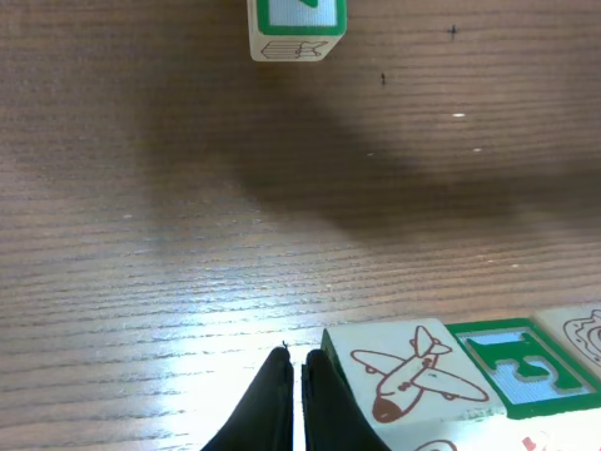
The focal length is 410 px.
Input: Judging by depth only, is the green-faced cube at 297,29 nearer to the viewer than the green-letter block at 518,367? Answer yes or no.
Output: no
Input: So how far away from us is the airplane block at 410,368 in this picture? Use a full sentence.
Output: The airplane block at 410,368 lies at roughly 9.2 cm from the camera.
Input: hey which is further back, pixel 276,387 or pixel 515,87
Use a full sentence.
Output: Measured from the camera, the farther of pixel 276,387 and pixel 515,87 is pixel 515,87.
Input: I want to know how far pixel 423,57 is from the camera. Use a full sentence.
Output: In camera coordinates, pixel 423,57 has a depth of 17.3 cm.
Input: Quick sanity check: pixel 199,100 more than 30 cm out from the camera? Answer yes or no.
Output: no
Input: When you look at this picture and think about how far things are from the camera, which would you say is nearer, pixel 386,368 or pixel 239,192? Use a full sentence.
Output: Between pixel 386,368 and pixel 239,192, the one that comes first in depth is pixel 386,368.
